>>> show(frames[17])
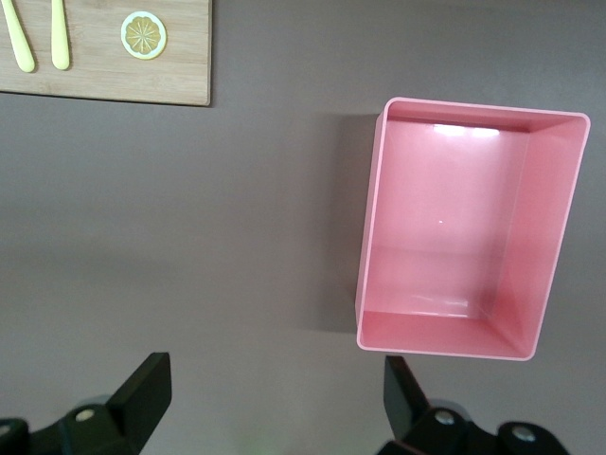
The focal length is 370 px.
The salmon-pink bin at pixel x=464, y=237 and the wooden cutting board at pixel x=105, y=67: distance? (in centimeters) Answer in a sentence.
The distance is about 56.3 centimeters.
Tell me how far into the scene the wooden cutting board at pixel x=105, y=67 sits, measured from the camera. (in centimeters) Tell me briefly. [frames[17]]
Roughly 49.2 centimeters from the viewpoint.
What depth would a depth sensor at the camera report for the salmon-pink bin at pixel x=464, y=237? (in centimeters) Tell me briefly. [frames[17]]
About 54.9 centimeters from the camera.
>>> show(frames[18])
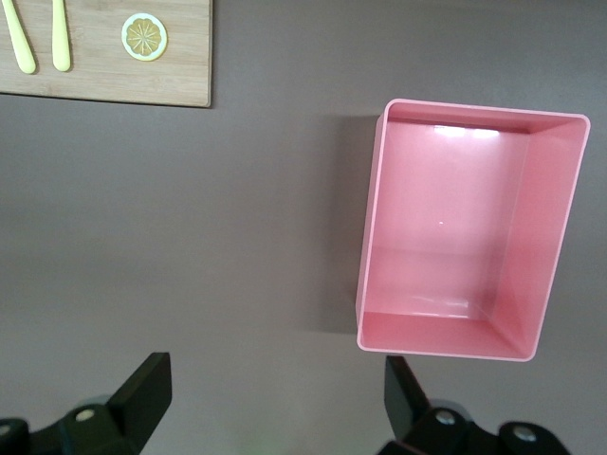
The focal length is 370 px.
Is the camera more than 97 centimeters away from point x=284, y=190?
No
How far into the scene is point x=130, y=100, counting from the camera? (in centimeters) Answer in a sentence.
I'd estimate 50.4 centimeters.
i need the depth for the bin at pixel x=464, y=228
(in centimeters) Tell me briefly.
Somewhere near 54.7 centimeters.
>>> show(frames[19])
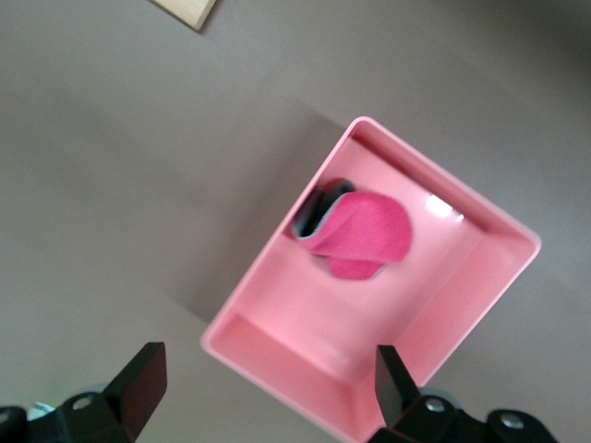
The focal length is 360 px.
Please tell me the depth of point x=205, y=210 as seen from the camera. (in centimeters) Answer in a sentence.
I'd estimate 49.1 centimeters.
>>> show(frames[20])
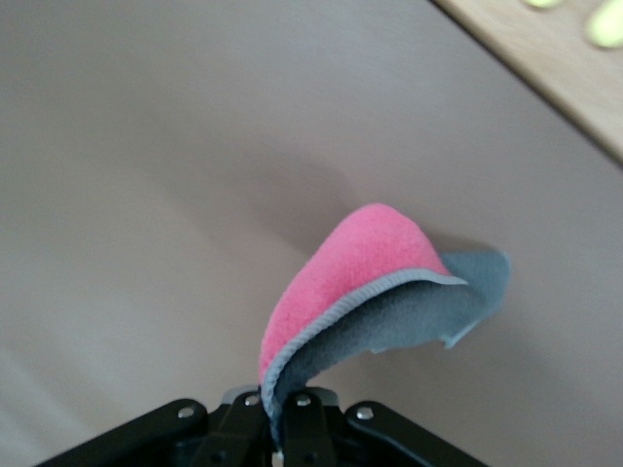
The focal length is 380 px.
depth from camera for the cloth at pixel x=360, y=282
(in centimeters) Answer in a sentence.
It's roughly 13.9 centimeters from the lens.
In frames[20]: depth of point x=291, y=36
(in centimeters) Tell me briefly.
Depth: 27.3 centimeters.
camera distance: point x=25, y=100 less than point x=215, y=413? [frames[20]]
No
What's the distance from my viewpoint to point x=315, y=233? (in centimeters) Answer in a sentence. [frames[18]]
I'd say 55.3 centimeters.
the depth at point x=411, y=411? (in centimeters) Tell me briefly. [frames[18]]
About 11.3 centimeters from the camera.
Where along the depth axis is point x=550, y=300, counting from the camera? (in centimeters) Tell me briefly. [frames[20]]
Somewhere near 27.9 centimeters.
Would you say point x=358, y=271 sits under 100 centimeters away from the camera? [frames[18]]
Yes
